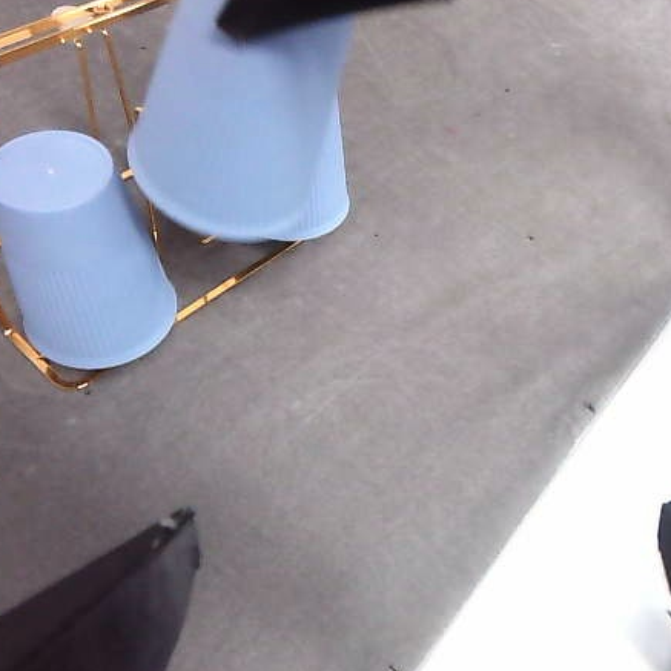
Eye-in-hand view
The held cup seen at (x=237, y=118) - right of the hand or not? Yes or no?
No.
Along the line the hand is pointing, how far ahead of the fingertips does the held cup seen at (x=237, y=118) lie? Use a full sentence.
The along-axis distance from the fingertips to the held cup seen at (x=237, y=118) works out to 258 mm.
Seen from my wrist camera, is the held cup seen at (x=237, y=118) above or below my line, and how far? Use a full sentence.
In the wrist camera image, the vertical offset of the held cup seen at (x=237, y=118) from the gripper's pointing line is 61 mm up.
